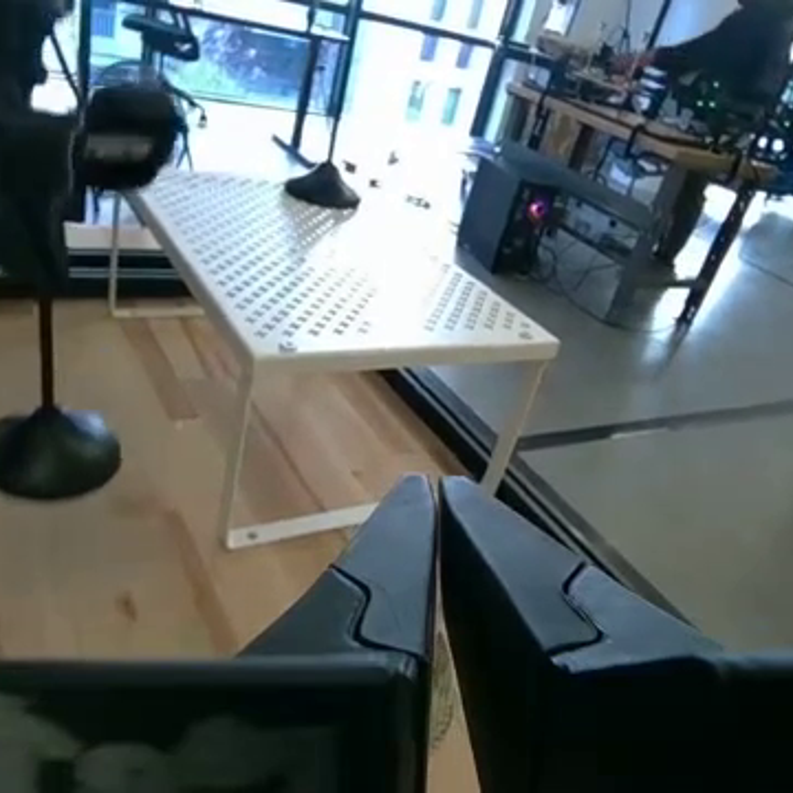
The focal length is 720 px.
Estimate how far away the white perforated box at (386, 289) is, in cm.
48.7
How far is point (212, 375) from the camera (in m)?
0.600
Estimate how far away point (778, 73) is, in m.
3.054
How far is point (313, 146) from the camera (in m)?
4.569
